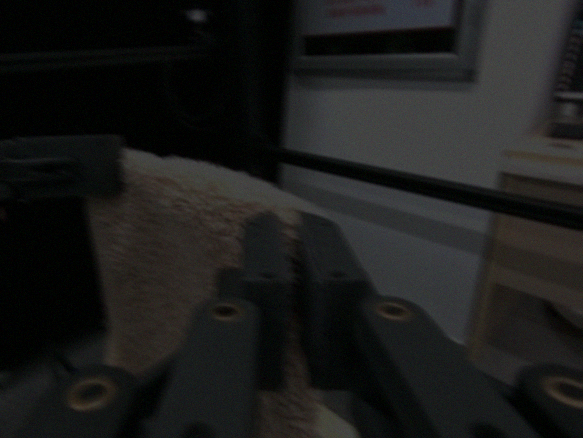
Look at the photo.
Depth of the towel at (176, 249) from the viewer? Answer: 0.5 ft
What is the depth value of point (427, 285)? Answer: 4.7 ft
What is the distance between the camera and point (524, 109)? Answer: 4.0 ft
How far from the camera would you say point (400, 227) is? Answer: 4.7 ft
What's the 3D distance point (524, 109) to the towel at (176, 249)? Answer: 4.3 ft
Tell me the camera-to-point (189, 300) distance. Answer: 0.5 ft
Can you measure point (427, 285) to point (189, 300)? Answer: 4.5 ft
